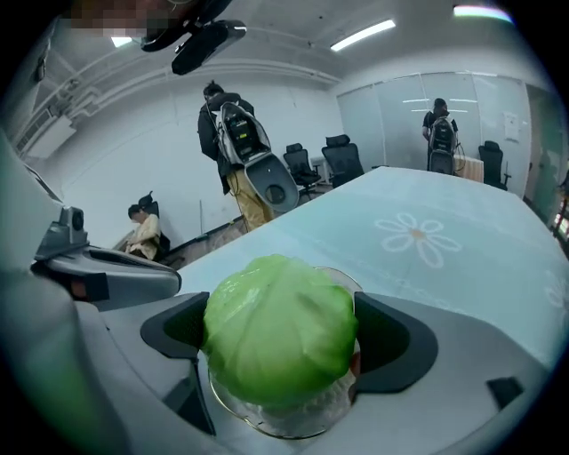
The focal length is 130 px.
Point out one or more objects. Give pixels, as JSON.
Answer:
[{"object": "cabbage", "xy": [279, 331]}]

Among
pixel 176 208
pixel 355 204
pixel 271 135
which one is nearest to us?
pixel 355 204

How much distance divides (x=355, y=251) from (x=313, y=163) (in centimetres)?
298.9

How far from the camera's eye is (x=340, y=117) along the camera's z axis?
2.768 meters

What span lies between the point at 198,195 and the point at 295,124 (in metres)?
2.287

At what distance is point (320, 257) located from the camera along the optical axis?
217 mm

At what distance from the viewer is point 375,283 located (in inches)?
5.85

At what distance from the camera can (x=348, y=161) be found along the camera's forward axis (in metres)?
1.497

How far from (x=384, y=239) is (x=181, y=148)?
8.341ft

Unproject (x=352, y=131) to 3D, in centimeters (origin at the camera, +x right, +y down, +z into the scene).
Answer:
(167.5, -231.8, 267.5)

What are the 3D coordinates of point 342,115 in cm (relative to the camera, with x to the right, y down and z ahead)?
(146.8, -276.8, 263.5)

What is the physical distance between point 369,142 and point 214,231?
3797 mm

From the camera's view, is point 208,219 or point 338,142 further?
point 208,219

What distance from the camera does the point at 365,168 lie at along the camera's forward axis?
287.4cm

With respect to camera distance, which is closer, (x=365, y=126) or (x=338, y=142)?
(x=338, y=142)

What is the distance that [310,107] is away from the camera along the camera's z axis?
7.766 ft

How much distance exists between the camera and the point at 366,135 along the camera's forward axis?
246.2cm

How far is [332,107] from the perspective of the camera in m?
2.594
